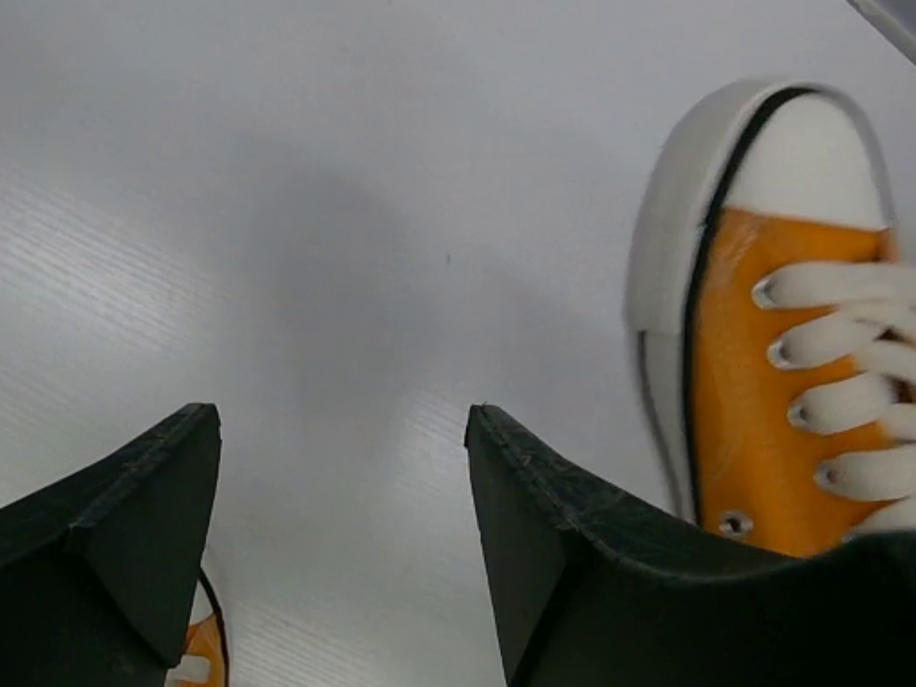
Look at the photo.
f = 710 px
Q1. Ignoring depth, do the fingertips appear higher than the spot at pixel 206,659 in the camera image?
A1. yes

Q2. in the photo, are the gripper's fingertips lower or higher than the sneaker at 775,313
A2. lower

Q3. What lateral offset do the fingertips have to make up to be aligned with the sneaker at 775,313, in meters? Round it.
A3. right: 0.12 m

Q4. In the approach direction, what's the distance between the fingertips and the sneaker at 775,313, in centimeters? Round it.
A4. 5 cm

